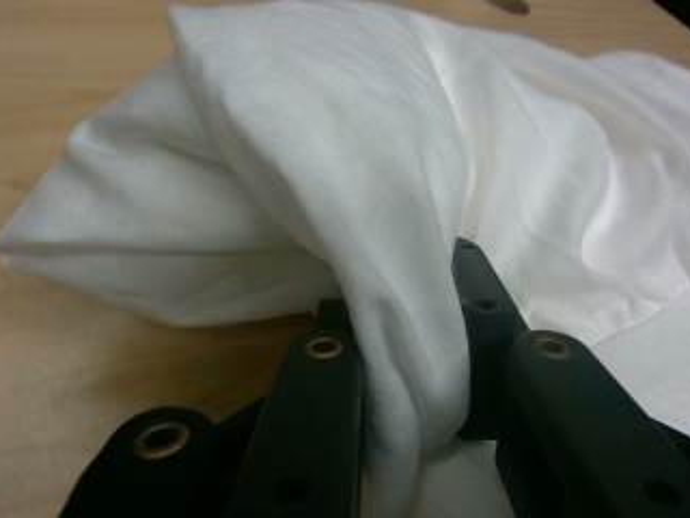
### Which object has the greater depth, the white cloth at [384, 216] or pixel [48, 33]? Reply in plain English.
Of the white cloth at [384, 216] and pixel [48, 33], the one with the larger depth is pixel [48, 33].

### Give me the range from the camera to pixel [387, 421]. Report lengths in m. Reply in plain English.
Pixel [387, 421] lies at roughly 0.08 m from the camera.

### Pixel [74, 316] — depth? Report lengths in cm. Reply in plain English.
Measured from the camera, pixel [74, 316] is 16 cm away.

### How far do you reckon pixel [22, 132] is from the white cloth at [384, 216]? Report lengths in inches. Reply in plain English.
distance from pixel [22, 132] to the white cloth at [384, 216] is roughly 7 in

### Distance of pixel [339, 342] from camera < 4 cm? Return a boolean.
false

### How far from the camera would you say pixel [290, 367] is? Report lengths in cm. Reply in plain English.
In this image, the depth of pixel [290, 367] is roughly 7 cm.

